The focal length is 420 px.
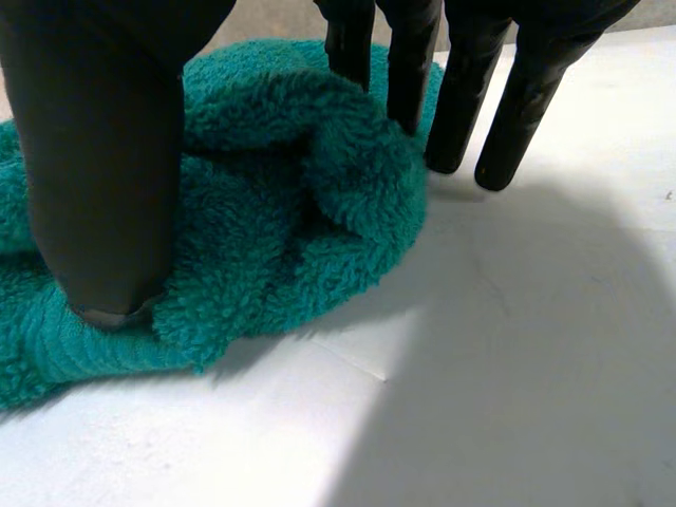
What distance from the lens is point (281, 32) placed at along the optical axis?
0.722m

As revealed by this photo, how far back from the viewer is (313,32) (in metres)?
0.698

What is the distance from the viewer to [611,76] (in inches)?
11.05
